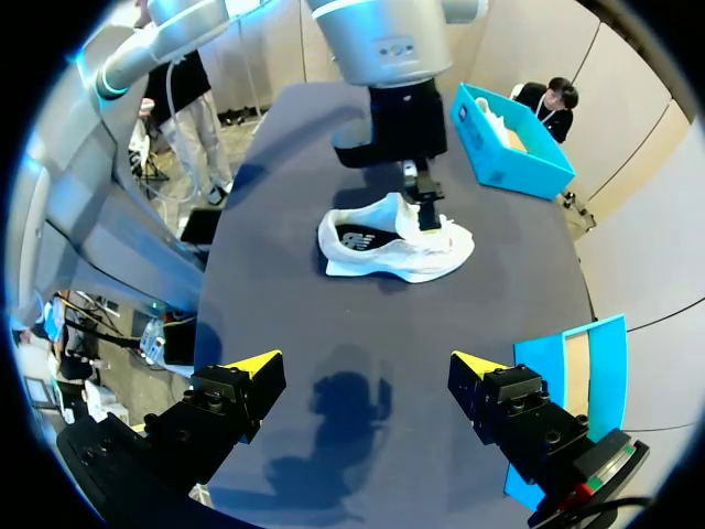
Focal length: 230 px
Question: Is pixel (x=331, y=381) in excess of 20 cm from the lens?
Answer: Yes.

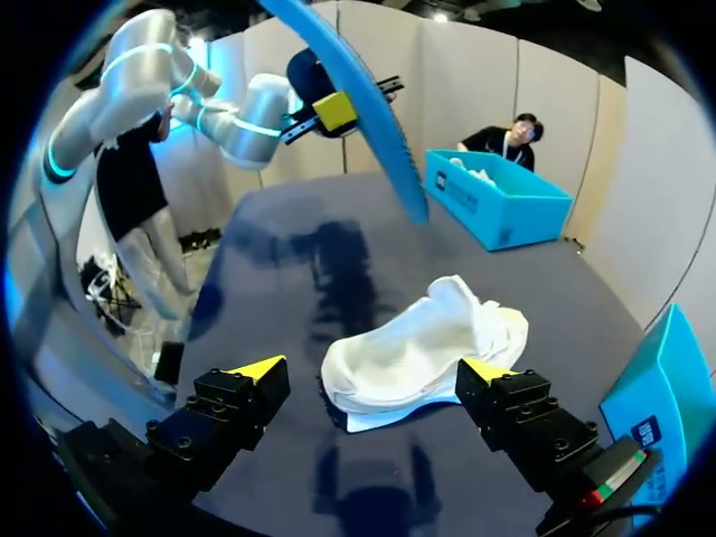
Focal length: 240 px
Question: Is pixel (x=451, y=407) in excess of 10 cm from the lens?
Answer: Yes.

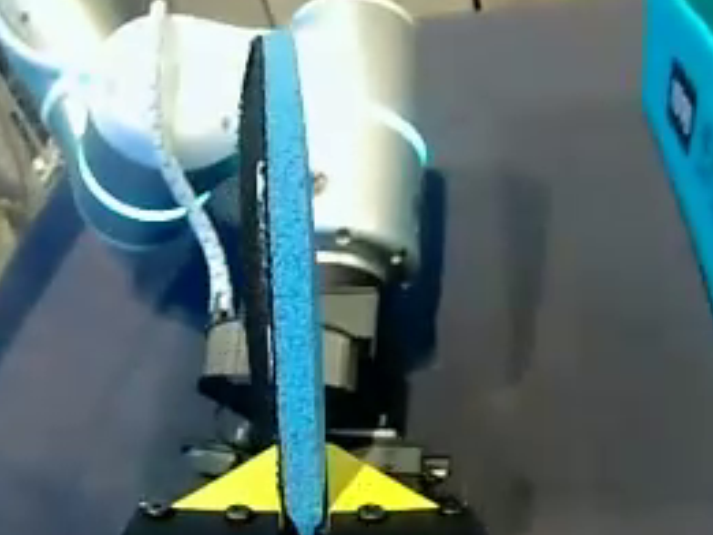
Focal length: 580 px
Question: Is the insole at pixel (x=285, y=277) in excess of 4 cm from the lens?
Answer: Yes.

